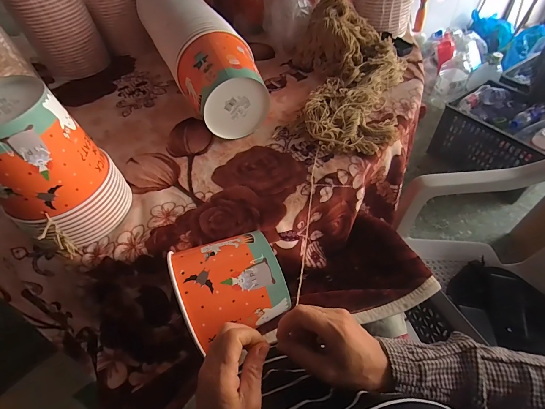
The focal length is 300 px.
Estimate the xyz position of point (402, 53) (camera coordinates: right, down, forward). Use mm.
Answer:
(319, -368, 755)

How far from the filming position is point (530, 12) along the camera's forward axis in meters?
2.047

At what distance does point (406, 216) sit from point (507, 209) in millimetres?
890

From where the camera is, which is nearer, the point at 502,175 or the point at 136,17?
the point at 502,175

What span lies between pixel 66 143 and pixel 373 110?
1.807ft

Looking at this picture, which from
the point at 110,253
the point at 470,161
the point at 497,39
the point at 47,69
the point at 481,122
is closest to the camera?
the point at 110,253

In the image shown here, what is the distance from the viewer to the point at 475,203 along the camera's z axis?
141.1cm

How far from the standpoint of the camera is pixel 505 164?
133.8 cm

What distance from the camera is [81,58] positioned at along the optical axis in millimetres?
828

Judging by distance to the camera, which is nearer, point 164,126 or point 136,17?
point 164,126

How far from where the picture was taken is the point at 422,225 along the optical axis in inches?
52.96

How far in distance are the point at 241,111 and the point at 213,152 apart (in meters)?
0.096

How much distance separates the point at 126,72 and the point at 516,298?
3.854ft

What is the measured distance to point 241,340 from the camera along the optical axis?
286 mm

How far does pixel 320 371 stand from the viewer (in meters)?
0.287

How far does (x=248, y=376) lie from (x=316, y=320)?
85mm

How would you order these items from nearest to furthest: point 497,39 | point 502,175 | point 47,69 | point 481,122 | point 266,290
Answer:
point 266,290
point 502,175
point 47,69
point 481,122
point 497,39

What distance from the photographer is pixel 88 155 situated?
0.446m

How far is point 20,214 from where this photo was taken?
0.422 metres

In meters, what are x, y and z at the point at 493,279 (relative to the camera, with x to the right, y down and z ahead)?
(0.560, 0.190, 0.747)

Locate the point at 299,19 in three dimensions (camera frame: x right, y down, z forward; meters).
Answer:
(0.065, -0.436, 0.739)

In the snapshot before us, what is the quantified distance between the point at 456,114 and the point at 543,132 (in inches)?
13.13

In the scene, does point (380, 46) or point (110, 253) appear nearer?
point (110, 253)
